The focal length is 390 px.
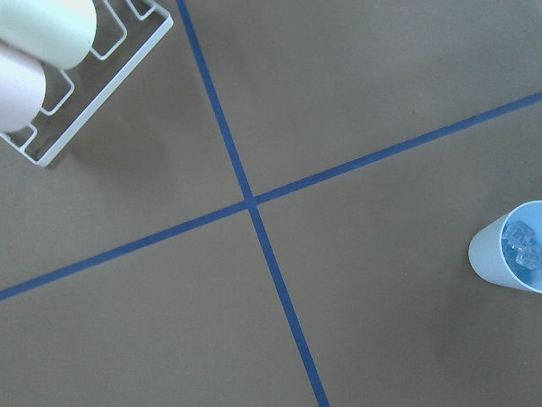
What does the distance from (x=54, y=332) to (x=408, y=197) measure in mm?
395

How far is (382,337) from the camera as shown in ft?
1.29

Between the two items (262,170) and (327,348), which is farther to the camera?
(262,170)

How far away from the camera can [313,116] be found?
0.44 meters

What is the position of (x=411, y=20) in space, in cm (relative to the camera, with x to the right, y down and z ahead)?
(16.4, -21.7, 46.1)

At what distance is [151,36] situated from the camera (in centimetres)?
45.6

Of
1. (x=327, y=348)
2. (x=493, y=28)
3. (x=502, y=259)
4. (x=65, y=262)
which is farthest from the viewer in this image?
(x=493, y=28)

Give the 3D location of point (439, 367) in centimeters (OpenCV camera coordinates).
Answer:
(16.4, 15.8, 38.5)

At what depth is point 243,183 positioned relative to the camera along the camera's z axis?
428 millimetres

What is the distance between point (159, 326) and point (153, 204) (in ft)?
0.42

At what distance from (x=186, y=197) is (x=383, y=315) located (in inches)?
9.38

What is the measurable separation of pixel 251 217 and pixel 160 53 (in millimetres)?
223

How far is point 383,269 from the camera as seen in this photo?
40.6 centimetres

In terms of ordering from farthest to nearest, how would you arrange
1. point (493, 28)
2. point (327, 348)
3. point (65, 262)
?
point (493, 28) → point (65, 262) → point (327, 348)

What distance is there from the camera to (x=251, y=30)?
46.5cm

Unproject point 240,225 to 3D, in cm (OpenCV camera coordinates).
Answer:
(-3.3, 2.2, 42.0)

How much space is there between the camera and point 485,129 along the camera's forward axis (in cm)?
43.1

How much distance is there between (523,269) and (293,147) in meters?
0.26

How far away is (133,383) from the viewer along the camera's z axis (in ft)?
1.28

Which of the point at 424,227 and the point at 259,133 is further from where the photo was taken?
the point at 259,133

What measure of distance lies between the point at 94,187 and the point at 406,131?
0.35m

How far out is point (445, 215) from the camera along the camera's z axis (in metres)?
0.41
